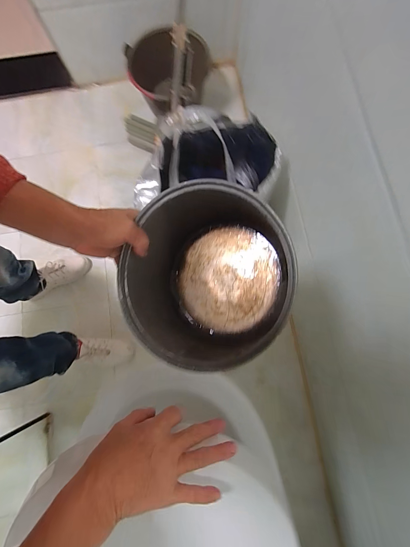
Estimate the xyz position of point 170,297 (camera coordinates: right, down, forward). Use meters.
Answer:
(-0.053, 0.037, 0.414)

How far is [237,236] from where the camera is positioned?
39.1cm

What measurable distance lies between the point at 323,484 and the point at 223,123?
39.29 inches

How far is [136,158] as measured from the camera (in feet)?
3.12

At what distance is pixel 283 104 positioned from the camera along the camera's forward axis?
1.02 m

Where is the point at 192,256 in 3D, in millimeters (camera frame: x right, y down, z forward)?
(-20, -27, 413)

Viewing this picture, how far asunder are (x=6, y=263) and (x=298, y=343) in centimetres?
80.9

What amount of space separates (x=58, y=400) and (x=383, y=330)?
0.99 metres

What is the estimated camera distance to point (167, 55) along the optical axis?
3.005ft

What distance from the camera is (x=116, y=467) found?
24.8cm

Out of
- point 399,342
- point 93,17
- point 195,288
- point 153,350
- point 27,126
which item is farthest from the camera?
point 27,126

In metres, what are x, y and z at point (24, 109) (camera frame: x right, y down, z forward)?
(-0.682, -0.621, 1.013)

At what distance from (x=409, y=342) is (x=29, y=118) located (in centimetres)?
145.6

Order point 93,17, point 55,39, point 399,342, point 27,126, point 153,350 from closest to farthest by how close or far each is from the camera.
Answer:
point 153,350
point 399,342
point 93,17
point 55,39
point 27,126

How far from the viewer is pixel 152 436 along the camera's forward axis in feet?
0.89

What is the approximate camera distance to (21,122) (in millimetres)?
1005

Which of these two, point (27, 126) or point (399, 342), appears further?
point (27, 126)

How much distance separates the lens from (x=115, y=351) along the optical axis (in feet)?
2.68

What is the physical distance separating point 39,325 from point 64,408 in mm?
282

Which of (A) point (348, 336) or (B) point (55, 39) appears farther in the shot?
(B) point (55, 39)

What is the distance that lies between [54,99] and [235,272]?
43.64 inches

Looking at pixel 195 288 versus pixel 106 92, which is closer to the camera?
pixel 195 288

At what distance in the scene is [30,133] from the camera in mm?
1001
